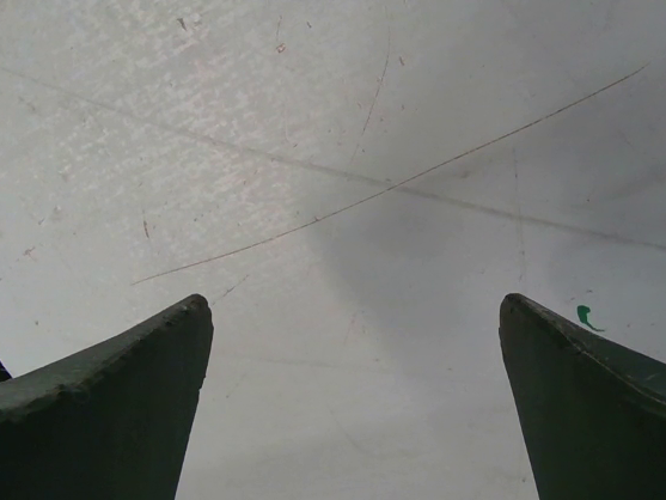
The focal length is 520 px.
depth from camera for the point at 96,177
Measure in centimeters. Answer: 19 cm.
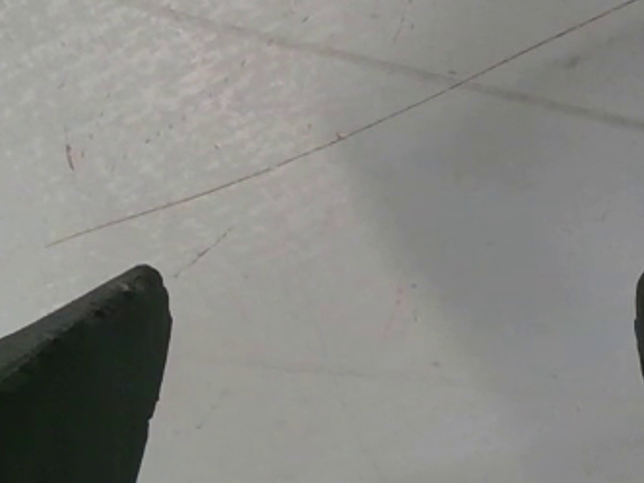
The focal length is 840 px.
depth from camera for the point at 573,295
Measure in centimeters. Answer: 18 cm.
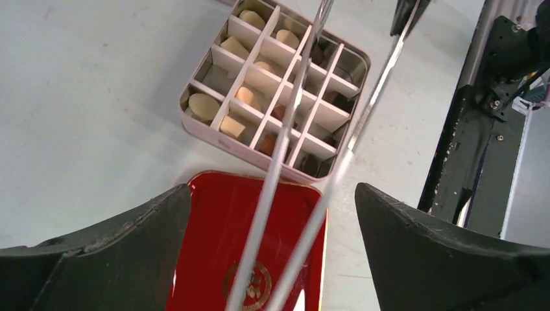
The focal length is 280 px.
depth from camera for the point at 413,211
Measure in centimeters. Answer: 10 cm.
